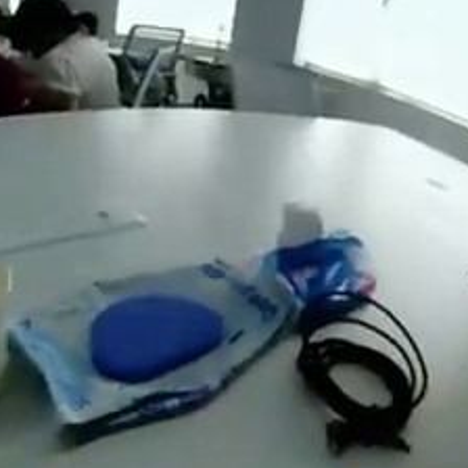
the blue disc @ (143, 335) width estimate = 96 mm
lens-to-blue disc @ (143, 335) distance = 319 mm
